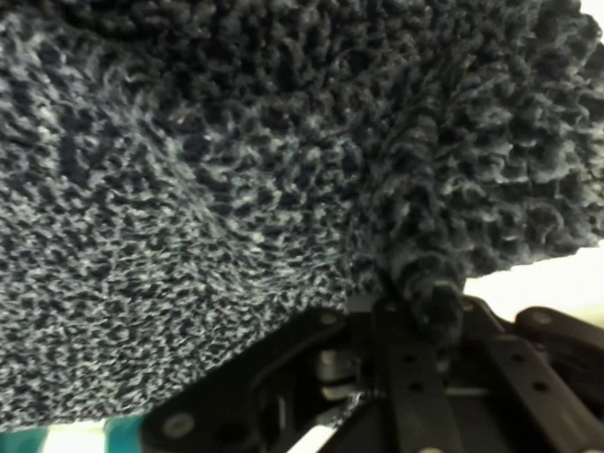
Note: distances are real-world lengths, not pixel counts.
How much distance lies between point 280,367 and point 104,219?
0.540 feet

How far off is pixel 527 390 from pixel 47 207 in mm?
218

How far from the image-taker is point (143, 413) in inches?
14.87

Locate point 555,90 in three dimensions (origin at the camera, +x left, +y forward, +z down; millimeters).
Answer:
(-86, 154, -46)

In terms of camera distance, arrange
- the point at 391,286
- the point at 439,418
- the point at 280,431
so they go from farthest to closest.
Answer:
1. the point at 391,286
2. the point at 280,431
3. the point at 439,418

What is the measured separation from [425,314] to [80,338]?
265 millimetres

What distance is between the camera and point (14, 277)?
260 mm

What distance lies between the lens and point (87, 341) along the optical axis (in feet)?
1.02

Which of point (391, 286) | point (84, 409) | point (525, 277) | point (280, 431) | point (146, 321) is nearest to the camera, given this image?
point (280, 431)

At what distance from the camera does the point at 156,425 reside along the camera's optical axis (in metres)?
0.09

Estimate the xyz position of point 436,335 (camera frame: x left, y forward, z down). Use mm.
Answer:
(-33, 114, 27)

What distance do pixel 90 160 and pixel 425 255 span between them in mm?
155

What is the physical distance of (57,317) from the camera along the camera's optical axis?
0.29 meters

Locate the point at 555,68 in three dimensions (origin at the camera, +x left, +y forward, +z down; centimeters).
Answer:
(-8.6, 15.4, -5.3)

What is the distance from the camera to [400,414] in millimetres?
79

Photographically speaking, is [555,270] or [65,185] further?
[555,270]

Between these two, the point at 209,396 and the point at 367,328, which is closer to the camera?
the point at 209,396

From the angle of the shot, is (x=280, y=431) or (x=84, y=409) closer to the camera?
(x=280, y=431)

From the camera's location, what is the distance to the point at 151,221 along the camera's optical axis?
0.24 metres

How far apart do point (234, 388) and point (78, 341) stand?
10.09 inches

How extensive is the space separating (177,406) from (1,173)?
17.5 centimetres

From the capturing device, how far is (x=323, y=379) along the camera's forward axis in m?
0.12

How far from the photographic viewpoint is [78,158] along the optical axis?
206 mm
